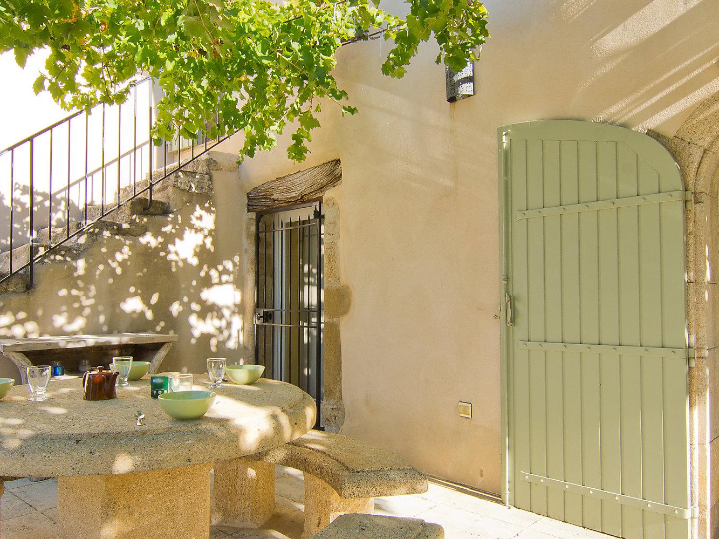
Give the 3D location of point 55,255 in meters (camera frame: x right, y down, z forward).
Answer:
(-2.28, -0.10, 4.66)

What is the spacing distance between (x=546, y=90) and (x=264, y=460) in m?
2.48

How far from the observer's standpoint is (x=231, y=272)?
5.71 metres

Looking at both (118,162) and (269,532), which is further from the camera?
(118,162)

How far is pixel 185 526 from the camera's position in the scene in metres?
2.41

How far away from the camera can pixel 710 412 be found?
2908 mm

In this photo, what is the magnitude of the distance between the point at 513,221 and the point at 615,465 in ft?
4.54

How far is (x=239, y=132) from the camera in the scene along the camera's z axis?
579 centimetres

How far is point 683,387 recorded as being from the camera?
9.24 ft

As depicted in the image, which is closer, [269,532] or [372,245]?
[269,532]

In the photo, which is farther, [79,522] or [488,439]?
[488,439]

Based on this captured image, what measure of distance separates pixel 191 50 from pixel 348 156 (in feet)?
4.84

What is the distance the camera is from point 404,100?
169 inches

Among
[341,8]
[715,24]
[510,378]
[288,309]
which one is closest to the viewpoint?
[715,24]

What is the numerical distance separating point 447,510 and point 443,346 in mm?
998

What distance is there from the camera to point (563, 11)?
11.1ft

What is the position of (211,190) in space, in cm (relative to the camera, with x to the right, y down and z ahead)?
(-133, -70, 557)

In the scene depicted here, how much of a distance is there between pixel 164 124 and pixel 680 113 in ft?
10.2

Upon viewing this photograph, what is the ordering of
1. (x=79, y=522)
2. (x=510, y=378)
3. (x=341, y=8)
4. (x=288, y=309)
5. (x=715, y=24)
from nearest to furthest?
(x=79, y=522) → (x=715, y=24) → (x=510, y=378) → (x=341, y=8) → (x=288, y=309)

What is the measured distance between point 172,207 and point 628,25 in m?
3.73

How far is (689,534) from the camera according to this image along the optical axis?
2814 millimetres

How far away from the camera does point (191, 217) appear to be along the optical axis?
17.9 ft

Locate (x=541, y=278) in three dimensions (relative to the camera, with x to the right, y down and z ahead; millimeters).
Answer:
(994, 50, 3388)
